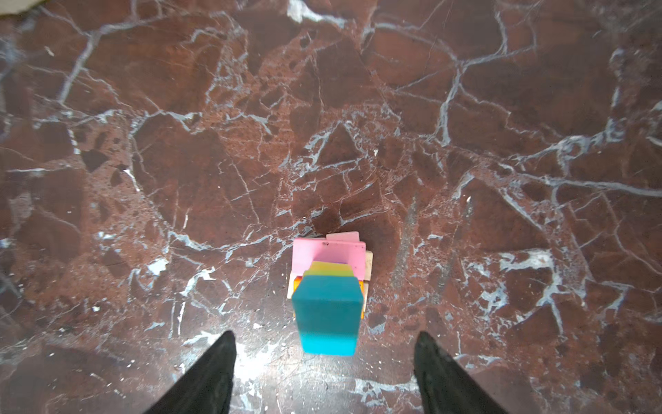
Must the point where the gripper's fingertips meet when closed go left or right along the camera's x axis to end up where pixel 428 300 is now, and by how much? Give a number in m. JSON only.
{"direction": "right", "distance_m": 0.106}

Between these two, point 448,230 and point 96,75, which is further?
point 96,75

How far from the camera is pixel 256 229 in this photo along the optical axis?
24.2cm

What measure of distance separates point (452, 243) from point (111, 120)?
1.245 feet

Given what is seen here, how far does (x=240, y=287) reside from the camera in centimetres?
24.0

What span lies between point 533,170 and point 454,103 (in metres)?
0.099

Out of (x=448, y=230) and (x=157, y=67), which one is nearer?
(x=448, y=230)

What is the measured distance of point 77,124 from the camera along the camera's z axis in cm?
25.6

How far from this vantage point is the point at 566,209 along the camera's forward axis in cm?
23.0

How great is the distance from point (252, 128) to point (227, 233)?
0.106 meters

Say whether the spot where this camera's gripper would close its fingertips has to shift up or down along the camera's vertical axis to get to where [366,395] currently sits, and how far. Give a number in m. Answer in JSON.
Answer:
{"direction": "down", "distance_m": 0.123}

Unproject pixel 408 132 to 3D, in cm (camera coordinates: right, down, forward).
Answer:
(8.7, -7.3, 24.0)

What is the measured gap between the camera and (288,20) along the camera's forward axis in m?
0.250

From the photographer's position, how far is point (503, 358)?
227mm

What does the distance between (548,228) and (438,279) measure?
0.387ft

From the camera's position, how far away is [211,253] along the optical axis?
24.3 centimetres

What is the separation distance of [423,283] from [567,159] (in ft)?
0.603

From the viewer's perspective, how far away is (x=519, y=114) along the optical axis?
0.236m

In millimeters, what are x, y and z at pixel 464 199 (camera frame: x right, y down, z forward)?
(142, -8, 235)

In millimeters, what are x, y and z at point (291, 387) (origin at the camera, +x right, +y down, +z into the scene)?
(-32, 167, 234)

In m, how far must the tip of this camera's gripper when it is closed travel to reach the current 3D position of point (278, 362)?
0.176

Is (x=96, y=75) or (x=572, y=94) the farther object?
(x=96, y=75)

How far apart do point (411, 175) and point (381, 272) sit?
0.097m

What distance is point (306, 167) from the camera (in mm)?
243

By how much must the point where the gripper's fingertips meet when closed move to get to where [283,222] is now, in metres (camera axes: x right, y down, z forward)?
(-0.040, -0.037, 0.147)
